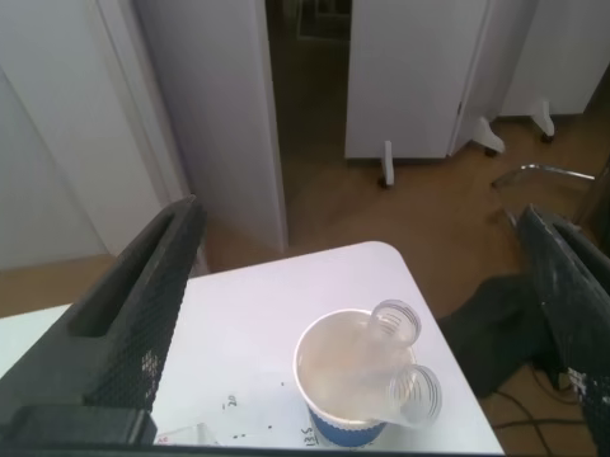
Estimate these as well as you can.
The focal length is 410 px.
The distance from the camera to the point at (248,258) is 1341 mm.
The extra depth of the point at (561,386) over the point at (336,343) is 728 mm.
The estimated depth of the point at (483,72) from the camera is 1359 mm.
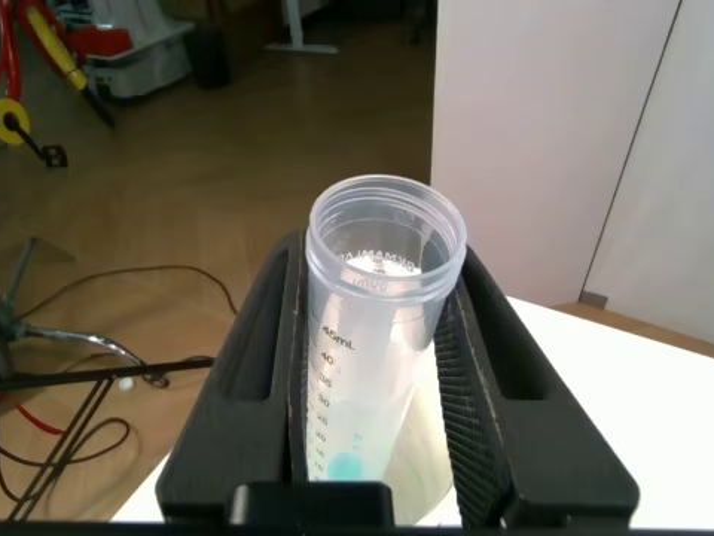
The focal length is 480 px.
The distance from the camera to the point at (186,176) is 1998 mm.
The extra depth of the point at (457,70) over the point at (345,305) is 730 mm.
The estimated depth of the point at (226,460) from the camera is 67 mm.
